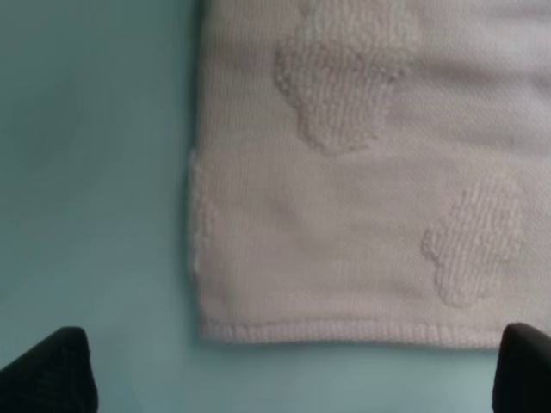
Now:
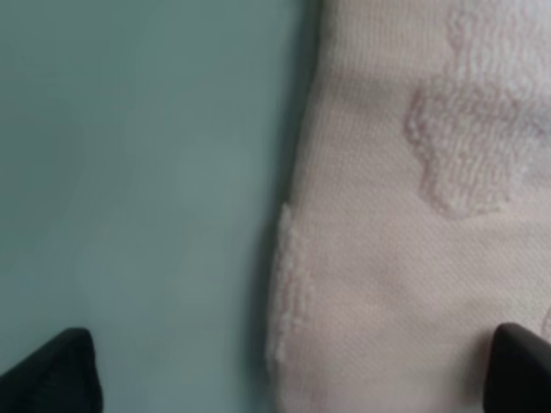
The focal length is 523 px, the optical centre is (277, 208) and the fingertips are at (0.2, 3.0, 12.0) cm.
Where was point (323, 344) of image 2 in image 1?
[227, 258]
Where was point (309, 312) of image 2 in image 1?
[215, 232]
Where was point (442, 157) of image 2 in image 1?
[310, 104]
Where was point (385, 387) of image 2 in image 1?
[284, 294]
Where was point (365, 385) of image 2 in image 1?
[266, 292]
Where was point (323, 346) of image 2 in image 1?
[227, 259]
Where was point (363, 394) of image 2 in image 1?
[265, 299]
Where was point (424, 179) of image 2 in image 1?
[300, 123]
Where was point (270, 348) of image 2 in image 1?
[189, 262]
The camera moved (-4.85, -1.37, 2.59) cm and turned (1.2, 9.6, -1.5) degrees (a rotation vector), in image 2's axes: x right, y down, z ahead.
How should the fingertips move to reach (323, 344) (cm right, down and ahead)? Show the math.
In image 1: (227, 258)
Lens distortion: small
With the camera's turn undone = (227, 258) rotated by (-1.2, -9.6, 1.5) degrees = (135, 268)
Disparity in x = 135 - 323 = -188 px
Pixels from centre = 135 - 277 = -142 px
Depth = (focal length * move right - pixels from centre * move ahead) / disparity = (523 * (-4.85) - (-142) * 2.59) / (-188) = (-2536.55 - (-367.78)) / (-188) = -2168.77 / (-188) = 11.5 cm
Right of the camera = (x - centre x) * depth / focal length = (323 - 277) * 11.5 / 523 = 1.0 cm
Down from the camera = (y - centre y) * depth / focal length = (344 - 208) * 11.5 / 523 = 3.0 cm
Offset = (right, down, depth) - fingertips = (1.0, 3.0, 11.5) - (0.2, 3.0, 12.0) = (0.8, 0.0, -0.5) cm
Is that point where the fingertips would close? yes
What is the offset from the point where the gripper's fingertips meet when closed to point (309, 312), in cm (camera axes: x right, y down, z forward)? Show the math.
In image 1: (215, 232)
Lens distortion: small
With the camera's turn undone = (215, 232) rotated by (-1.2, -9.6, 1.5) degrees = (123, 241)
Disparity in x = 123 - 309 = -186 px
Pixels from centre = 123 - 277 = -154 px
Depth = (focal length * move right - pixels from centre * move ahead) / disparity = (523 * (-4.85) - (-154) * 2.59) / (-186) = (-2536.55 - (-398.86)) / (-186) = -2137.69 / (-186) = 11.5 cm
Right of the camera = (x - centre x) * depth / focal length = (309 - 277) * 11.5 / 523 = 0.7 cm
Down from the camera = (y - centre y) * depth / focal length = (312 - 208) * 11.5 / 523 = 2.3 cm
Offset = (right, down, depth) - fingertips = (0.7, 2.3, 11.5) - (0.2, 3.0, 12.0) = (0.5, -0.7, -0.5) cm
Is that point where the fingertips would close? yes
